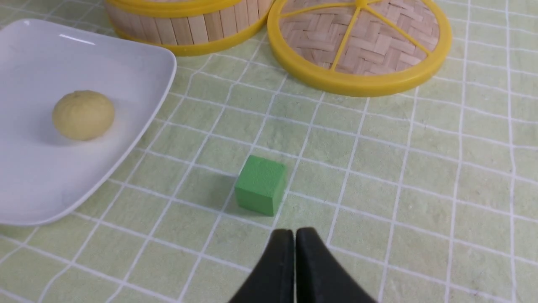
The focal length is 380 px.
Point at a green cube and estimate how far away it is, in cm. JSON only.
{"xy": [260, 185], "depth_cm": 31.7}
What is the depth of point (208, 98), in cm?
42.7
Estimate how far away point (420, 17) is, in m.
0.478
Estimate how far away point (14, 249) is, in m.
0.323
